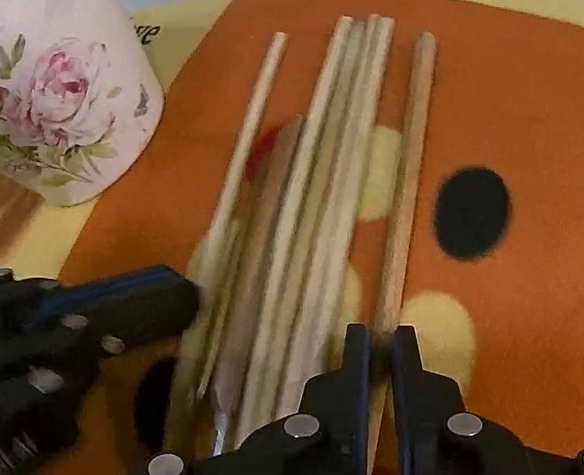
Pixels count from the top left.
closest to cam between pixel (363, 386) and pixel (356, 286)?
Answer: Of pixel (363, 386) and pixel (356, 286), the shallower in depth is pixel (363, 386).
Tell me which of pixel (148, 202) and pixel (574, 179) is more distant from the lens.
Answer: Out of pixel (148, 202) and pixel (574, 179), the one further from the camera is pixel (148, 202).
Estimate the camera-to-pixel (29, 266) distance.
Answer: Seen from the camera, pixel (29, 266) lies at a depth of 20.3 centimetres.
